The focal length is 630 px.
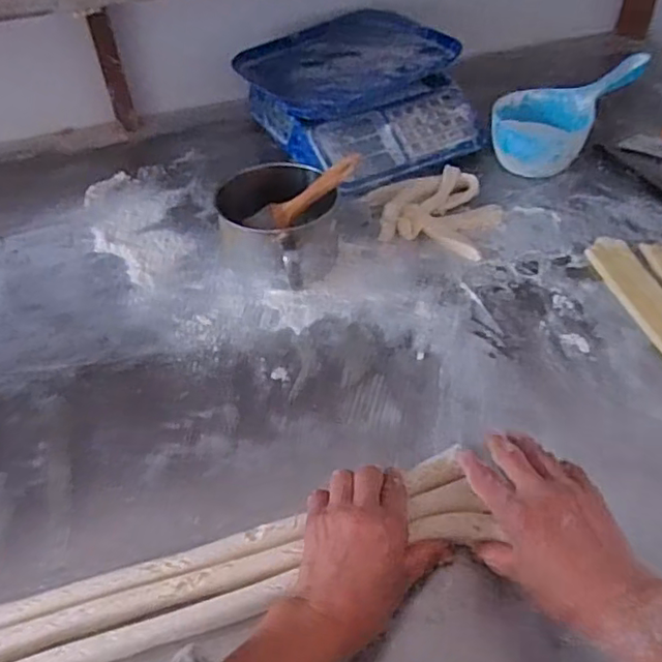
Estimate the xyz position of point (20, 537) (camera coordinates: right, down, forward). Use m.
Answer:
(-0.261, 0.173, 0.528)

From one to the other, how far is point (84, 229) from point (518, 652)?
2.352ft

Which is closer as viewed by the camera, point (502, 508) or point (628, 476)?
point (502, 508)

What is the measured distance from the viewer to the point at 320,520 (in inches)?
18.68

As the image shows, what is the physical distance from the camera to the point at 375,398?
0.622m

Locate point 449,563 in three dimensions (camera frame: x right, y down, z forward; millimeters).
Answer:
(95, 186, 503)

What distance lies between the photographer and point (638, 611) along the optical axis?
0.384 metres

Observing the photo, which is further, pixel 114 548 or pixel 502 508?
pixel 114 548

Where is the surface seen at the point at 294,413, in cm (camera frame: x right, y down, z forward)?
(-3.6, 8.0, 61.4)

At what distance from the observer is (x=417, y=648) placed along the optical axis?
0.457 meters

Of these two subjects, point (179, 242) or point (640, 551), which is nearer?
point (640, 551)

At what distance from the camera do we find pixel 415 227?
0.795m

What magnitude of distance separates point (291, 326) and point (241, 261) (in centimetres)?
9.5

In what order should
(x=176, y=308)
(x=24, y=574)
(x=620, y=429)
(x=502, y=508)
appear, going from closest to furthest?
(x=502, y=508) → (x=24, y=574) → (x=620, y=429) → (x=176, y=308)

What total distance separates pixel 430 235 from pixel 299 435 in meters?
0.337

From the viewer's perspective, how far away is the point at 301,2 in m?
1.199

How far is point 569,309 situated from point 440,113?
1.258 ft

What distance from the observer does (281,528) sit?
504mm

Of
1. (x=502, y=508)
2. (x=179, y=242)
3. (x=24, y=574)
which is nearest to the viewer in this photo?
(x=502, y=508)

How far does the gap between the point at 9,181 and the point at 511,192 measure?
2.462ft

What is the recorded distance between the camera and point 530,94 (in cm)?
93.0

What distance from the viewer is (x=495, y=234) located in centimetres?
80.2

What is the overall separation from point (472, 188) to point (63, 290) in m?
0.546
